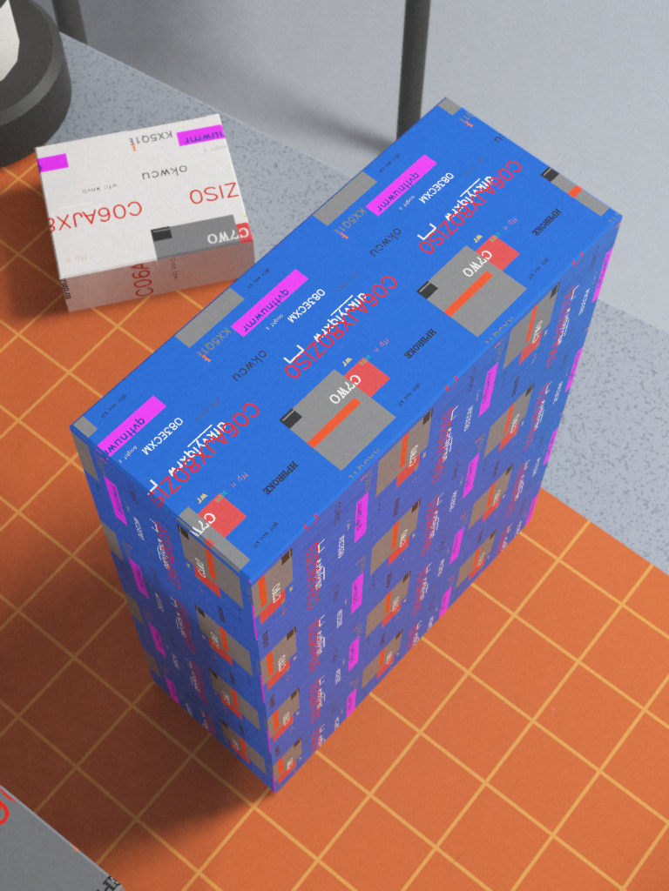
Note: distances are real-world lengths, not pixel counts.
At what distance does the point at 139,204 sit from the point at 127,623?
0.192 m

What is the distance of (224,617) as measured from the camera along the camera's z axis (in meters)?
0.398

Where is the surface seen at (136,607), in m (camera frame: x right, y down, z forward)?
(-0.067, 0.055, 0.480)

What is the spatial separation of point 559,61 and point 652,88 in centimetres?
12.5

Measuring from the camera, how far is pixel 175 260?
0.625 meters

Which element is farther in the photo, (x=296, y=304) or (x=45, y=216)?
(x=45, y=216)

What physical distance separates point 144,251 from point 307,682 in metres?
0.239

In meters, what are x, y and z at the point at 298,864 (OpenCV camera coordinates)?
(-0.013, 0.156, 0.525)

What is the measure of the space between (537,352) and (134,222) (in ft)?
0.858

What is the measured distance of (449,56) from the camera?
6.100 ft

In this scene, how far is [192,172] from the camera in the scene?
643 millimetres

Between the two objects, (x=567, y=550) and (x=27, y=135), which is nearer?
(x=567, y=550)

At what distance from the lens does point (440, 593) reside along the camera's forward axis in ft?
1.778

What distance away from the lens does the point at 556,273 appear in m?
0.397

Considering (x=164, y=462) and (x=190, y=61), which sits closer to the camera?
(x=164, y=462)

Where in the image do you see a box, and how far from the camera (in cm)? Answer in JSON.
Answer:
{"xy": [347, 433], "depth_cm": 37.2}

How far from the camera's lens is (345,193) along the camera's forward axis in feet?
1.344

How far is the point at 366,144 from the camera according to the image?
1788mm
